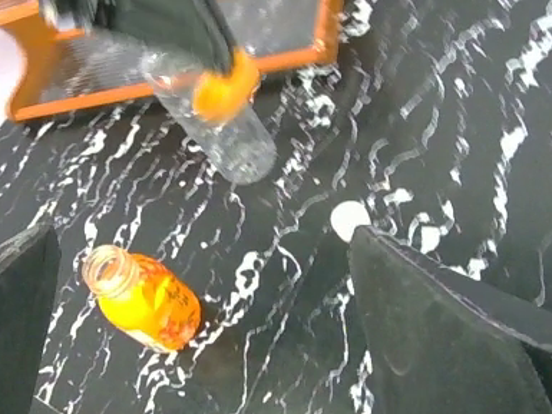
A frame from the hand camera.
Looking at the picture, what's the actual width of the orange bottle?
6.1 cm
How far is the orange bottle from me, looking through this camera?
44.7 cm
